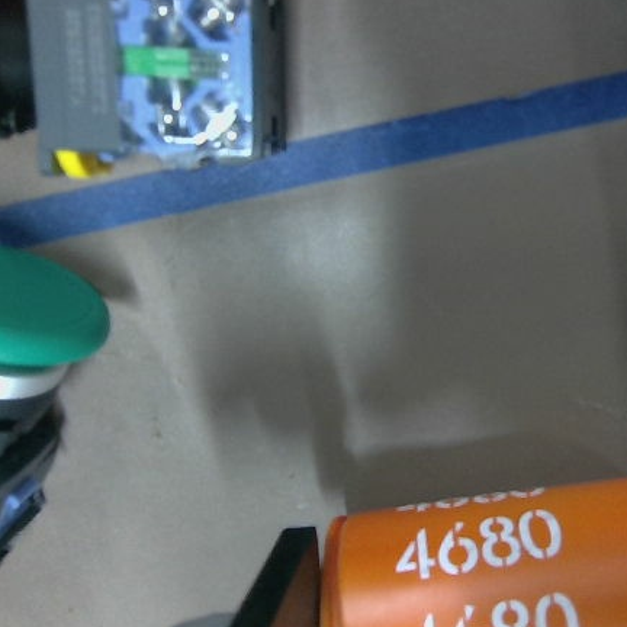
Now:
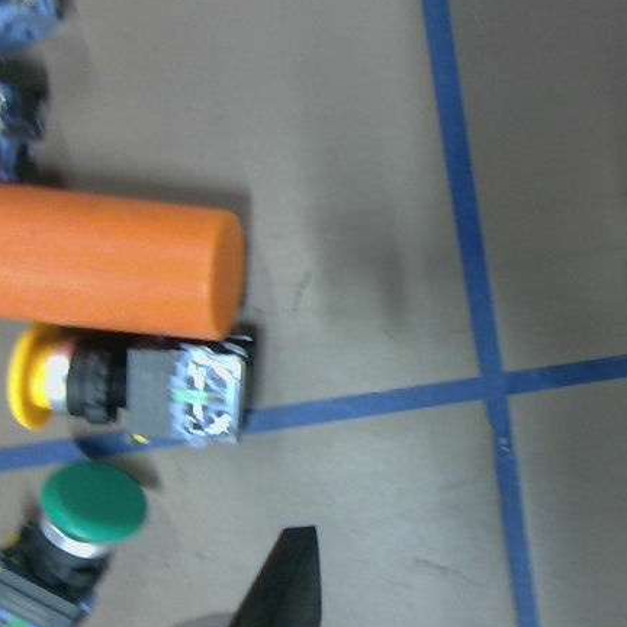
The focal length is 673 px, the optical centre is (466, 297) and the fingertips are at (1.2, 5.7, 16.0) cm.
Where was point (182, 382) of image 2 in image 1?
[140, 31]
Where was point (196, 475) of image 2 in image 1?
[196, 272]
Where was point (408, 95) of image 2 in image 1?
out of view
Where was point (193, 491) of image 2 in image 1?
[194, 303]
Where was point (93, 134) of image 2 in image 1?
out of view
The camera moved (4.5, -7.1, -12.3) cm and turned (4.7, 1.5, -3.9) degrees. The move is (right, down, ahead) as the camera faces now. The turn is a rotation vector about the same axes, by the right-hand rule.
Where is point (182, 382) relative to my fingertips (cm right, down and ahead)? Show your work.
In image 1: (140, 31)
Lens distortion: small
Without the rotation = (140, 31) rotated by (-4.7, -1.5, 3.9) degrees = (145, 69)
Shift in y = 69 − 382 = -313 px
Pixels from centre = 69 − 297 = -228 px
Depth = (focal length × move down − pixels from centre × move ahead) / shift = (673 × (-7.1) − (-228) × (-12.3)) / (-313) = (-4778.3 − 2804.4) / (-313) = -7582.7 / (-313) = 24.2 cm
Right of the camera = (x − centre x) × depth / focal length = (182 − 466) × 24.2 / 673 = -10.2 cm
Down from the camera = (y − centre y) × depth / focal length = (382 − 297) × 24.2 / 673 = 3.1 cm
Offset = (right, down, depth) − fingertips = (-10.2, 3.1, 24.2) − (1.2, 5.7, 16.0) = (-11.4, -2.6, 8.2) cm
Is that point where the fingertips would close? no
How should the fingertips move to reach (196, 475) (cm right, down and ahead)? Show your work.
In image 1: (196, 272)
Lens distortion: small
Without the rotation = (196, 272) rotated by (-4.7, -1.5, 3.9) degrees = (176, 308)
Shift in y = 308 − 475 = -167 px
Pixels from centre = 308 − 297 = 11 px
Depth = (focal length × move down − pixels from centre × move ahead) / shift = (673 × (-7.1) − 11 × (-12.3)) / (-167) = (-4778.3 − (-135.3)) / (-167) = -4643 / (-167) = 27.8 cm
Right of the camera = (x − centre x) × depth / focal length = (196 − 466) × 27.8 / 673 = -11.2 cm
Down from the camera = (y − centre y) × depth / focal length = (475 − 297) × 27.8 / 673 = 7.4 cm
Offset = (right, down, depth) − fingertips = (-11.2, 7.4, 27.8) − (1.2, 5.7, 16.0) = (-12.4, 1.7, 11.8) cm
Is that point where the fingertips would close? no
